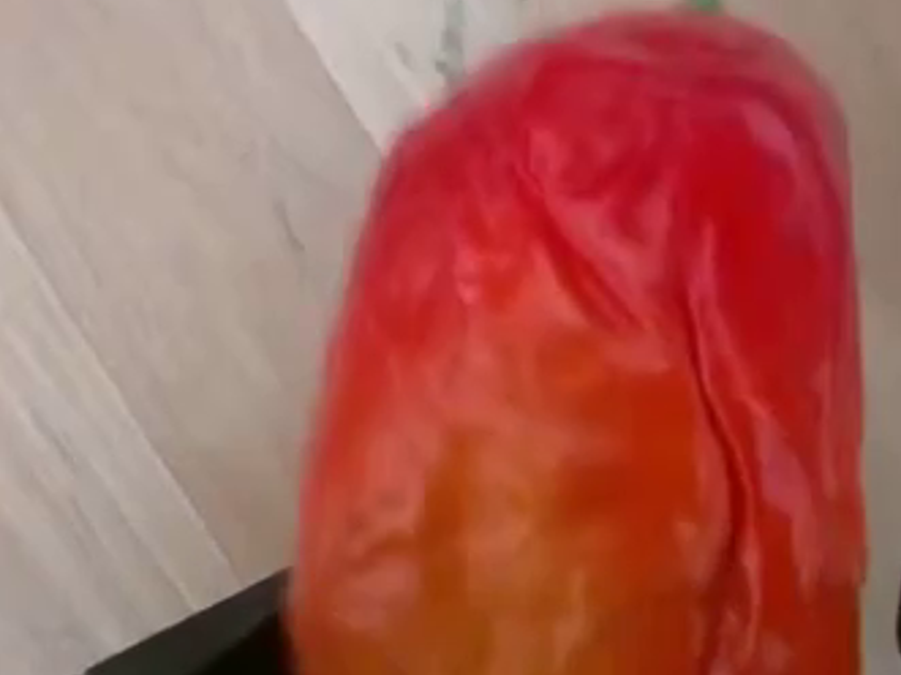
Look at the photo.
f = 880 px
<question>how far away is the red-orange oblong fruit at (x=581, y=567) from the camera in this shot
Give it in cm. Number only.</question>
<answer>7.3</answer>
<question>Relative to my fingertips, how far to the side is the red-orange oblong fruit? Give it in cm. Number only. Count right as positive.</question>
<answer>-0.6</answer>
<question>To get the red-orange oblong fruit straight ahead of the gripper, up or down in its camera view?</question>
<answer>up</answer>
